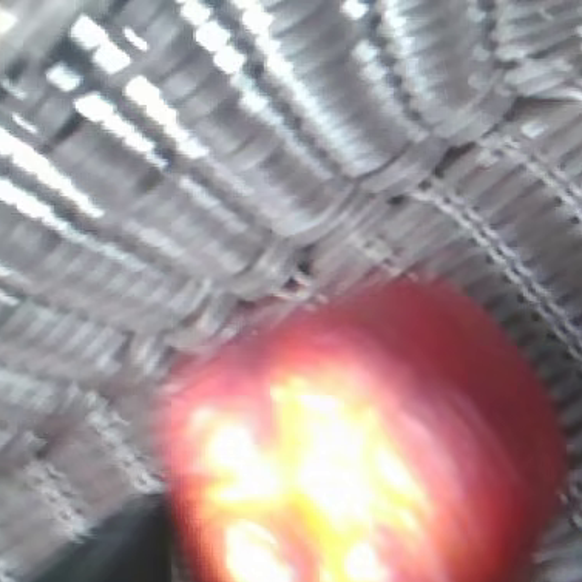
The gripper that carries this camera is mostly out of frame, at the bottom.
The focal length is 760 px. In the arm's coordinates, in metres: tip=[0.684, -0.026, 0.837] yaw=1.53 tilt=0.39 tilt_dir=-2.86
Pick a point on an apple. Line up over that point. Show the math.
Apple: pixel (363, 454)
Spot straight below the gripper: (387, 553)
Offset right in the image ~ -0.001 m
Offset up in the image ~ 0.018 m
Image right, in the arm's axes = (cos(yaw), sin(yaw)) = (cos(1.53), sin(1.53)) = (0.041, 0.999)
Image up, in the arm's axes = (-sin(yaw), cos(yaw)) = (-0.999, 0.041)
Move = offset right * image right + offset up * image up = -0.001 * (0.041, 0.999) + 0.018 * (-0.999, 0.041) = (-0.018, 0.000) m
Goal = tip + move = (0.684, -0.026) + (-0.018, 0.000) = (0.666, -0.026) m
Length of the move = sqrt((-0.018)**2 + 0.000**2) = 0.018 m
Lined up before the move (within 0.02 m)? 0.018 < 0.02, so yes
